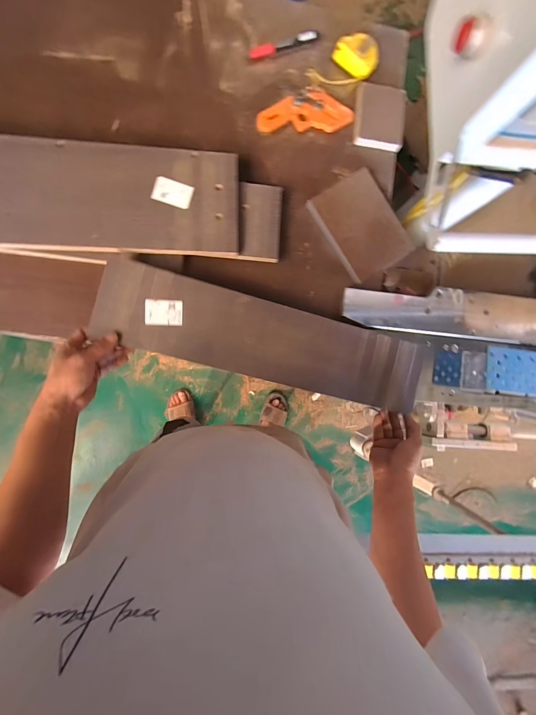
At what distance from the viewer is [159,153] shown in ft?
1.81

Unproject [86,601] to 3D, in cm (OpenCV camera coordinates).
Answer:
(-11.8, 15.9, 20.0)

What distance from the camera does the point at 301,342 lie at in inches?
21.89

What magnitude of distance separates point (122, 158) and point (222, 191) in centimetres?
17.6

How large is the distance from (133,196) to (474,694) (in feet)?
2.46

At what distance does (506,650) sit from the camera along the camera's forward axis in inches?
61.21

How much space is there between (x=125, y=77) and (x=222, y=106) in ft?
0.60

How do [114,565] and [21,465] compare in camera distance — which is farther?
[21,465]

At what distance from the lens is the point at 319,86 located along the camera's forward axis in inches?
25.08

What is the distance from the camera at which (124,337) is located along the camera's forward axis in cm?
51.7

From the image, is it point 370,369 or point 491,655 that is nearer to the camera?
point 370,369

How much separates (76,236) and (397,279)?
88.2cm

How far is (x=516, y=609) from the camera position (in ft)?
5.08

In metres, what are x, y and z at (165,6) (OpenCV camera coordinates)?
(-0.195, -0.673, 0.616)

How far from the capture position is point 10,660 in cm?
17.2

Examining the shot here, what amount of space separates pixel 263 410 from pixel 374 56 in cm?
117.5

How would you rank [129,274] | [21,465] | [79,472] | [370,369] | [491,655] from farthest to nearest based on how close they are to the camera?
[491,655] → [79,472] → [370,369] → [129,274] → [21,465]

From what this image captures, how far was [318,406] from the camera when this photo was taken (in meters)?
1.45

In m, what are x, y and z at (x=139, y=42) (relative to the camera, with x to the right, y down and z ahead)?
(-0.243, -0.599, 0.610)

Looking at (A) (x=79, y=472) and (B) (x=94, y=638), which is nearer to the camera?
(B) (x=94, y=638)

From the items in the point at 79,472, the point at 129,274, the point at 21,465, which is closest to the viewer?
the point at 21,465

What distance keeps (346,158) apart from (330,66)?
18.3 cm

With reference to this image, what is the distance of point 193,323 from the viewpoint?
53.7 centimetres
